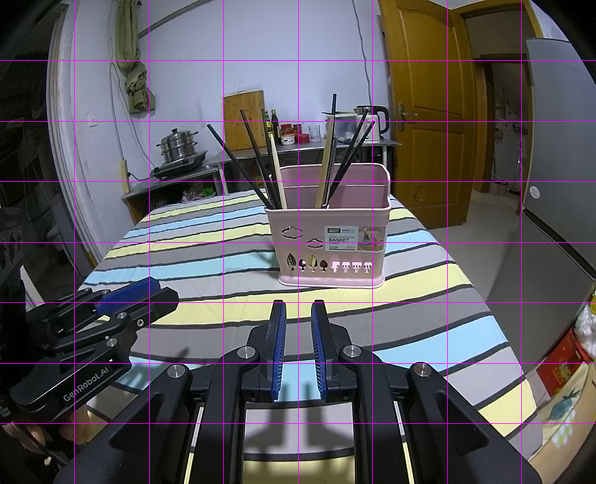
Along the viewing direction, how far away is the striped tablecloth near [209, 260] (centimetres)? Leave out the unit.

38.3

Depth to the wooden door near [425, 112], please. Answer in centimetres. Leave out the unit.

116.6

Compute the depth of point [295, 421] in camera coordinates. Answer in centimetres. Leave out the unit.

15.7

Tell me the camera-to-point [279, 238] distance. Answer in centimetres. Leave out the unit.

28.0

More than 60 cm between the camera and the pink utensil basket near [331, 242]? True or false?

false

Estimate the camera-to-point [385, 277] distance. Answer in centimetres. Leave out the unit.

29.5

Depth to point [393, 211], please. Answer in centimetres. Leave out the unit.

45.8

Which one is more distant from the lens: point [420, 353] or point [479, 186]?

point [479, 186]

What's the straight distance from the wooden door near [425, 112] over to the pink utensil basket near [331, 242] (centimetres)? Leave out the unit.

153.6

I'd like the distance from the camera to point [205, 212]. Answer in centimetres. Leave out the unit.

59.1

